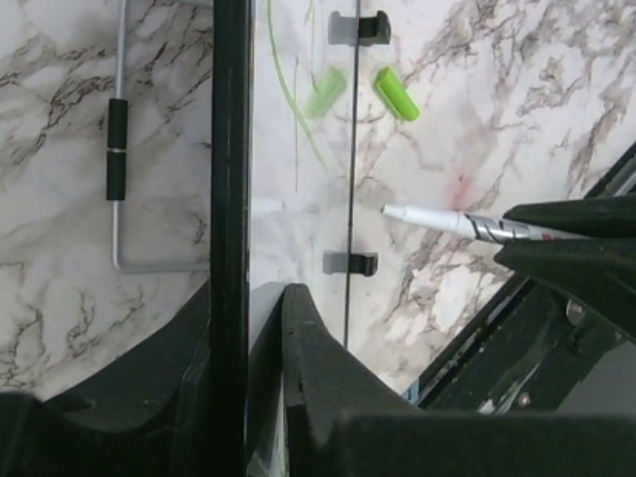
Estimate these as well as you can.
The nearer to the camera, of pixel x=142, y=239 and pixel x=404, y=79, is pixel x=142, y=239.
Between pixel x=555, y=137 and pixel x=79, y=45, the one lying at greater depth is pixel x=555, y=137.
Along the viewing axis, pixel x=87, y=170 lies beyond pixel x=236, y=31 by 0.22 m.
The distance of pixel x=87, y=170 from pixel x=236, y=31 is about 0.25 m.
